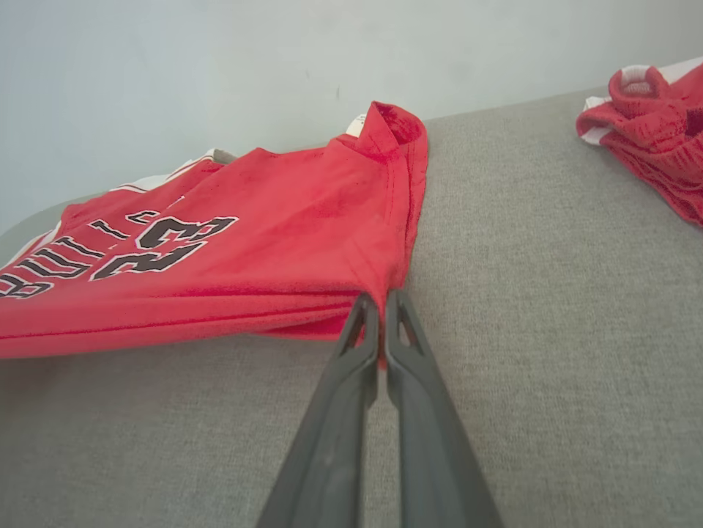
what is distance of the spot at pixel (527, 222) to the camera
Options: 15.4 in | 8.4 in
8.4 in
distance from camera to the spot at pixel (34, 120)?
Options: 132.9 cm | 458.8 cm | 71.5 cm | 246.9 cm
71.5 cm
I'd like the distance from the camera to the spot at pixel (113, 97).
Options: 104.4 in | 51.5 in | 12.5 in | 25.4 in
25.4 in
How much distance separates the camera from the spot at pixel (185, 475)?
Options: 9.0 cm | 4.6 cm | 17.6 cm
17.6 cm
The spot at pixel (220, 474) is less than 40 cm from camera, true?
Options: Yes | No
Yes
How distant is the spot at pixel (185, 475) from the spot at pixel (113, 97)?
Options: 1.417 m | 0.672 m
0.672 m
